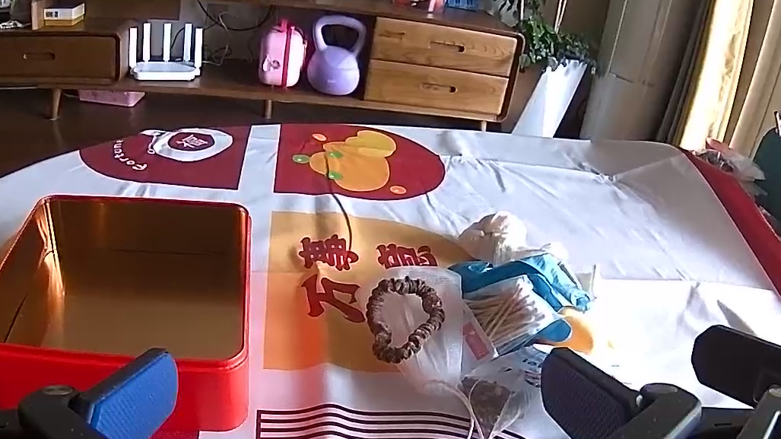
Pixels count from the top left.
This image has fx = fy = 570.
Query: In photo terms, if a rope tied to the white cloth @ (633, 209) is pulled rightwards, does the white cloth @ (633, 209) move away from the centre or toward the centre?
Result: Away from the centre
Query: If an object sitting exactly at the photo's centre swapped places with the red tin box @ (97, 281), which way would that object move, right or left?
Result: Left
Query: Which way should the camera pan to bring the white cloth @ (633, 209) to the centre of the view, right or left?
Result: Right
